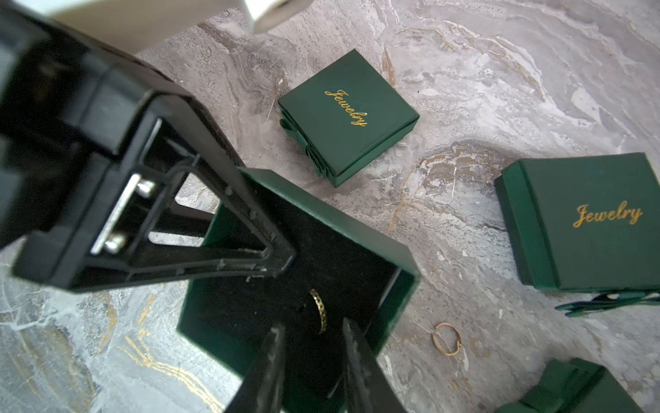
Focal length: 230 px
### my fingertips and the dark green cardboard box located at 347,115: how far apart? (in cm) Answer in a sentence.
The separation between the fingertips and the dark green cardboard box located at 347,115 measures 15.4 cm.

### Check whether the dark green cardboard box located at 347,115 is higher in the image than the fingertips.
Yes.

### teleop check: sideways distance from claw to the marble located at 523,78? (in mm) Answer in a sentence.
Lining my fingers up with the marble located at 523,78 takes a sideways move of 207 mm to the right.

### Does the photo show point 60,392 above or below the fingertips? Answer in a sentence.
In the photo, point 60,392 is below the fingertips.

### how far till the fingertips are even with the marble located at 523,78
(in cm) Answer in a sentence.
Along where the gripper points, the separation between its tips and the marble located at 523,78 is 20.0 cm.

